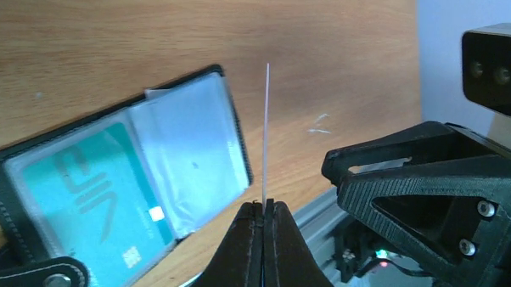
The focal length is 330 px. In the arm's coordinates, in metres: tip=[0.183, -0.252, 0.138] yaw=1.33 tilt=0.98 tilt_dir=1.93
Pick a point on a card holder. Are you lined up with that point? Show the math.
Card holder: at (100, 194)
Spot straight below the gripper: (85, 170)
Offset right in the picture ≈ 0.009 m
Offset up in the picture ≈ -0.014 m
Picture right, in the arm's axes = (cos(yaw), sin(yaw)) = (cos(1.33), sin(1.33)) = (0.238, 0.971)
Picture up, in the arm's axes = (-sin(yaw), cos(yaw)) = (-0.971, 0.238)
Move = offset right × picture right + offset up × picture up = 0.009 × (0.238, 0.971) + (-0.014) × (-0.971, 0.238) = (0.016, 0.005) m
Goal = tip + move = (0.183, -0.252) + (0.016, 0.005) = (0.199, -0.247) m
Length of the move = √(0.016² + 0.005²) = 0.017 m
Lined up (within 0.02 m)? 0.017 < 0.02, so yes
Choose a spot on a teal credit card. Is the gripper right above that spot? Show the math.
Teal credit card: at (98, 213)
Spot straight below the gripper: (85, 170)
Offset right in the picture ≈ 0.008 m
Offset up in the picture ≈ -0.024 m
Picture right, in the arm's axes = (cos(yaw), sin(yaw)) = (cos(1.33), sin(1.33)) = (0.238, 0.971)
Picture up, in the arm's axes = (-sin(yaw), cos(yaw)) = (-0.971, 0.238)
Move = offset right × picture right + offset up × picture up = 0.008 × (0.238, 0.971) + (-0.024) × (-0.971, 0.238) = (0.025, 0.002) m
Goal = tip + move = (0.183, -0.252) + (0.025, 0.002) = (0.208, -0.250) m
Length of the move = √(0.025² + 0.002²) = 0.025 m
Lined up (within 0.02 m)? 0.025 ≥ 0.02, so no
